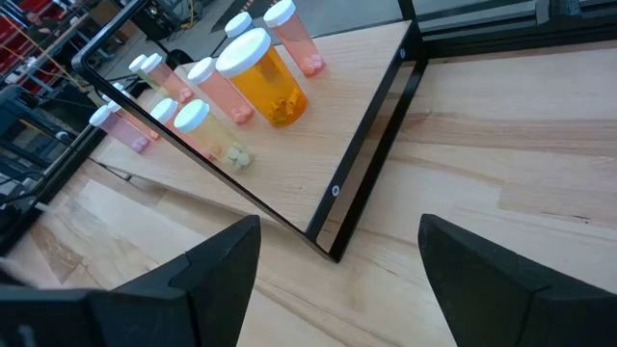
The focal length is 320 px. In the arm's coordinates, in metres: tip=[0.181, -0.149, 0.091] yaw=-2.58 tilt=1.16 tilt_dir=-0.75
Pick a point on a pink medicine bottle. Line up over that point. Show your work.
Pink medicine bottle: pixel (206, 78)
Spot straight below the gripper: (421, 315)
Gap right in the image: about -0.091 m
Gap up in the image: about 0.150 m
Image right, in the arm's axes = (cos(yaw), sin(yaw)) = (cos(-2.58), sin(-2.58)) = (-0.846, -0.533)
Image up, in the arm's axes = (-sin(yaw), cos(yaw)) = (0.533, -0.846)
Move = gap right * image right + gap up * image up = -0.091 * (-0.846, -0.533) + 0.150 * (0.533, -0.846) = (0.157, -0.078) m
Target = tip + move = (0.181, -0.149) + (0.157, -0.078) = (0.338, -0.227) m
Distance to move = sqrt(0.157^2 + (-0.078)^2) = 0.175 m
Lined up before moving (within 0.02 m)? 0.175 >= 0.02, so no
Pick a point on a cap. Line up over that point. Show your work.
Cap: pixel (245, 51)
Spot straight below the gripper: (421, 315)
Gap right in the image: about -0.043 m
Gap up in the image: about 0.129 m
Image right, in the arm's axes = (cos(yaw), sin(yaw)) = (cos(-2.58), sin(-2.58)) = (-0.846, -0.533)
Image up, in the arm's axes = (-sin(yaw), cos(yaw)) = (0.533, -0.846)
Move = gap right * image right + gap up * image up = -0.043 * (-0.846, -0.533) + 0.129 * (0.533, -0.846) = (0.105, -0.086) m
Target = tip + move = (0.181, -0.149) + (0.105, -0.086) = (0.286, -0.235) m
Distance to move = sqrt(0.105^2 + (-0.086)^2) = 0.136 m
Lined up before moving (within 0.02 m)? 0.136 >= 0.02, so no
